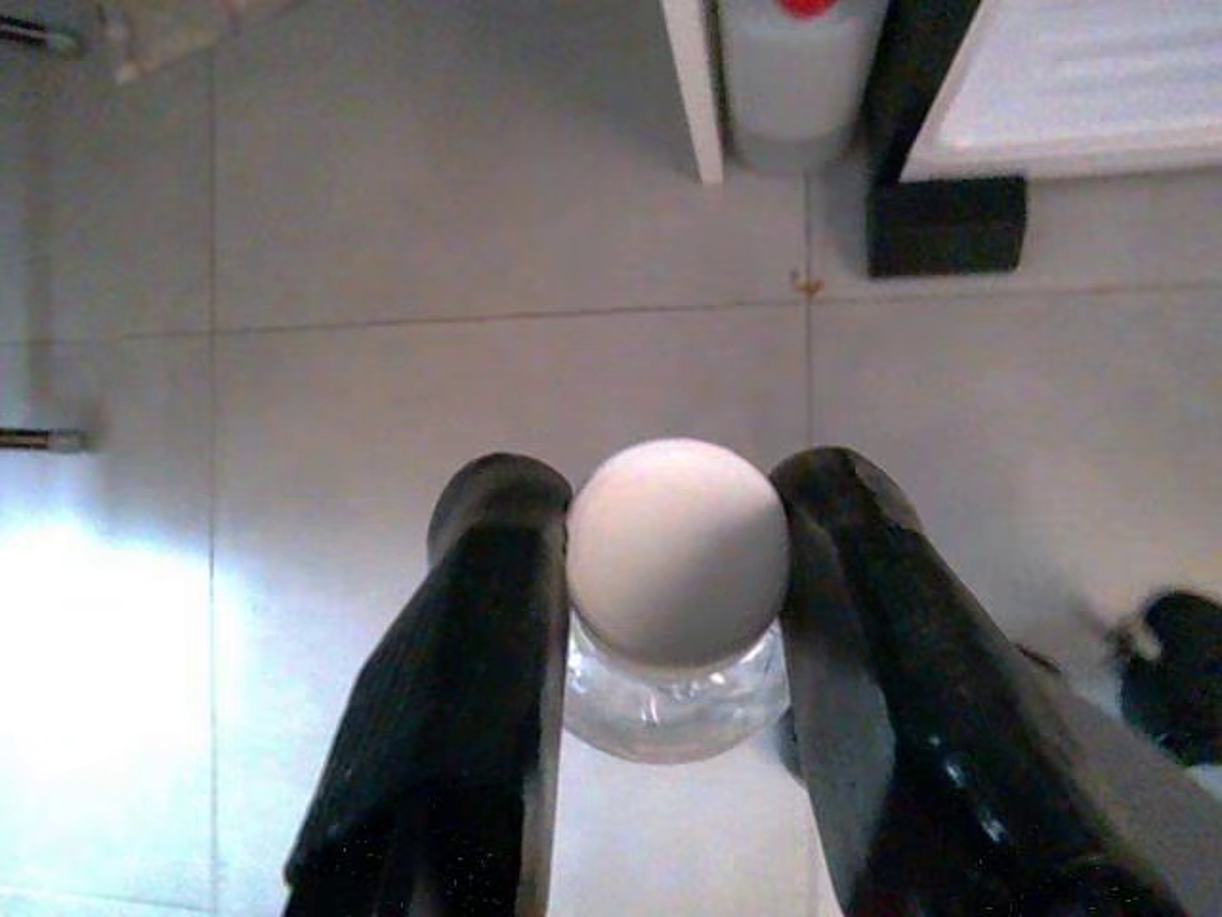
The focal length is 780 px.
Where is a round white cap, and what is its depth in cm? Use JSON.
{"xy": [678, 551], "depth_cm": 8.5}
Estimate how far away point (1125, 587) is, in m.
0.597
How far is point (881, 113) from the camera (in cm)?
53.8
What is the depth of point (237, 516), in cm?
72.7
